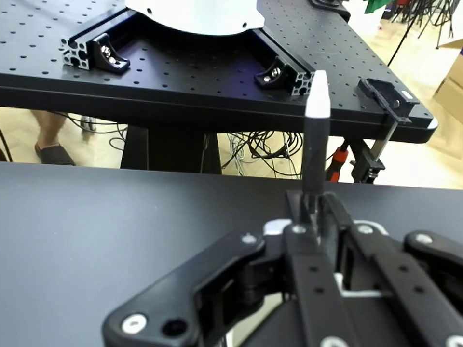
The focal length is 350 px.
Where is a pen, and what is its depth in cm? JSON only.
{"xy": [315, 145], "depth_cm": 15.8}
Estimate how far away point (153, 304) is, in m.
0.089
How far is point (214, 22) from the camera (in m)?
0.445
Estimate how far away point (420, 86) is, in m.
2.732
